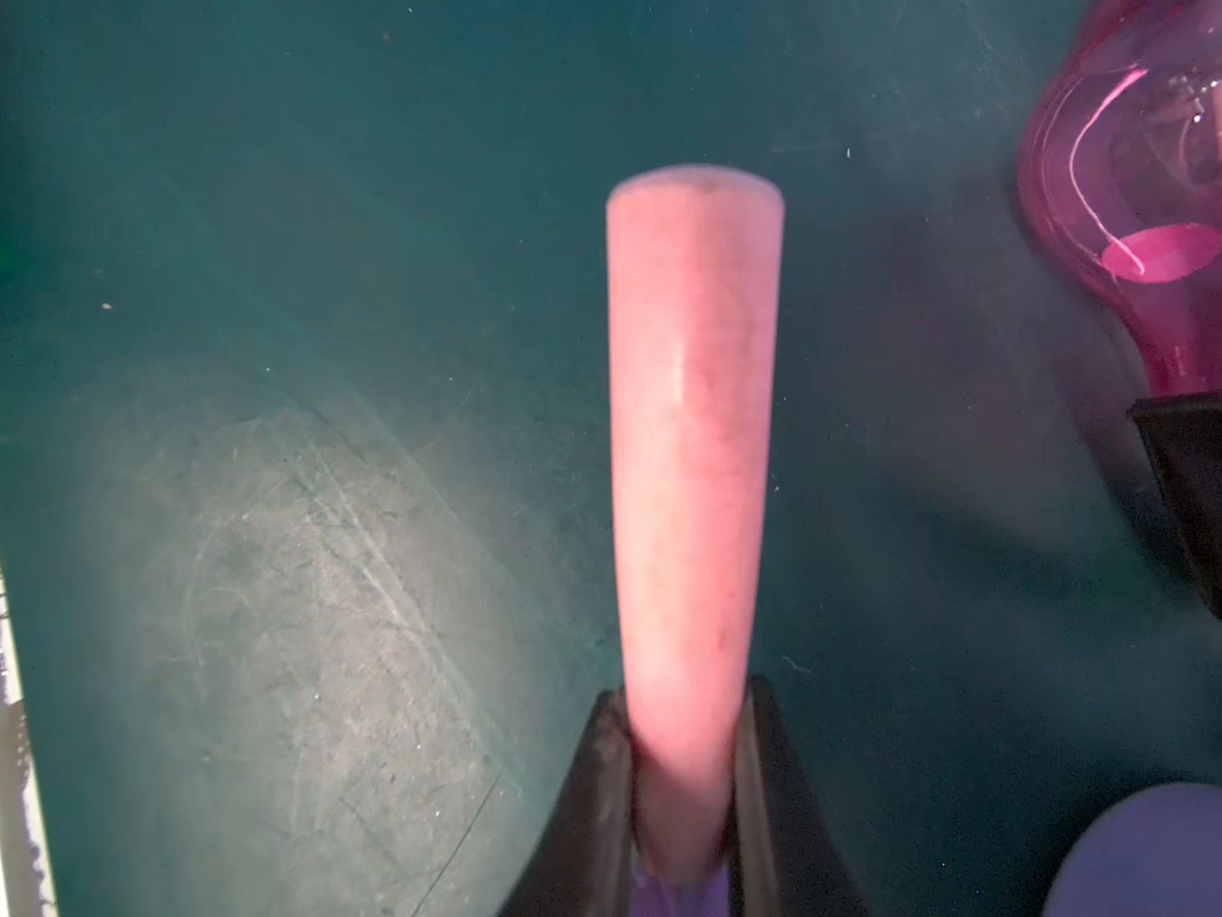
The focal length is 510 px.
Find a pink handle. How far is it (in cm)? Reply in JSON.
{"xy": [694, 221], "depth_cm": 6.5}
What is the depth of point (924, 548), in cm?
22.8
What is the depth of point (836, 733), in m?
0.208
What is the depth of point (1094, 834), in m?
0.210
